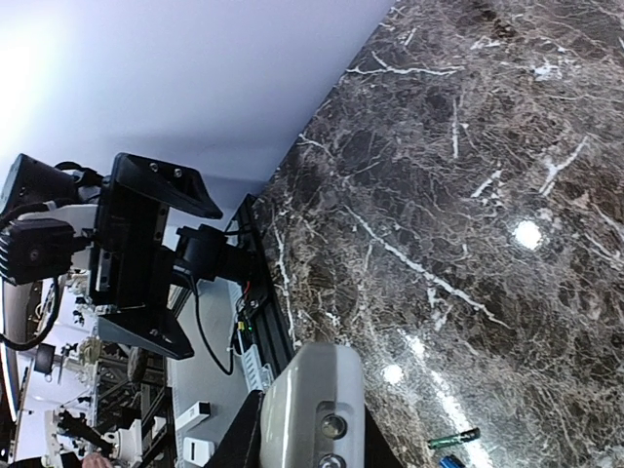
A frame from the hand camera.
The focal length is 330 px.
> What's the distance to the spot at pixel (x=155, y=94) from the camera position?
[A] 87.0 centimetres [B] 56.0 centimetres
[B] 56.0 centimetres
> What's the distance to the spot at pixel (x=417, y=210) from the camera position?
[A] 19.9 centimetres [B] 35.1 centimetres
[B] 35.1 centimetres
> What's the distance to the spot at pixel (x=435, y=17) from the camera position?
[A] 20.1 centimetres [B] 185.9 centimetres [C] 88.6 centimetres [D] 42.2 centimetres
[D] 42.2 centimetres
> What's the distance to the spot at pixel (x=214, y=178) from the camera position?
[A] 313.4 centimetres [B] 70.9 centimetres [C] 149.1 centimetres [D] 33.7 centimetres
[B] 70.9 centimetres
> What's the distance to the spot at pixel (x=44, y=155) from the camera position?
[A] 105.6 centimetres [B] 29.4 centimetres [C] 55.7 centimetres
[C] 55.7 centimetres
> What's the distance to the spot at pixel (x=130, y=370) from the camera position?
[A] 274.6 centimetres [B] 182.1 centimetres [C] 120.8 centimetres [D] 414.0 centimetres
[B] 182.1 centimetres
